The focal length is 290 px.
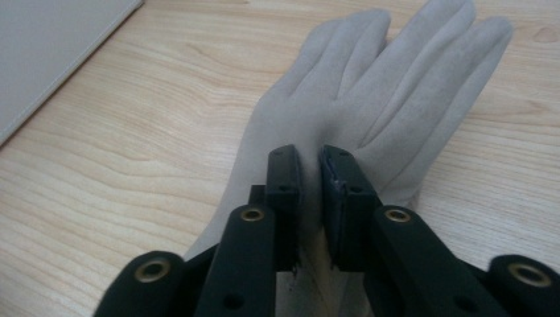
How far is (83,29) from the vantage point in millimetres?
213

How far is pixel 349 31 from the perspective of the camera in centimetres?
14.5

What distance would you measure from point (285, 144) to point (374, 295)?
0.06m

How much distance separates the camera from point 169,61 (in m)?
0.21

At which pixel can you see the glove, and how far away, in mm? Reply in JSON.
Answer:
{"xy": [396, 85], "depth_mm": 109}

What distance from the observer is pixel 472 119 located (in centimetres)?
15.1

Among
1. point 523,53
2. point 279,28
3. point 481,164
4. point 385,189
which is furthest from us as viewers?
point 279,28

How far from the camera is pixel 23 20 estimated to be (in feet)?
0.59

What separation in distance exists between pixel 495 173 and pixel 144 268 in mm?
151

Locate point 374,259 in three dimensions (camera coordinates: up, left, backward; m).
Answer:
(-0.024, -0.023, -0.069)

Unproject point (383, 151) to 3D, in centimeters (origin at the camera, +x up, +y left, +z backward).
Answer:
(0.3, -3.8, -10.6)

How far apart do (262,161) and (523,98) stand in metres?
0.15

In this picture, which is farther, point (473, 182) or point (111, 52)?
point (111, 52)

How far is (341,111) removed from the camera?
10.9 centimetres

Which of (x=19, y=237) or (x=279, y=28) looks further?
(x=279, y=28)

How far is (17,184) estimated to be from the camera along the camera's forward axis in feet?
0.56

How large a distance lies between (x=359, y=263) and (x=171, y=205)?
0.11m

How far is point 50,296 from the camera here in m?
0.13
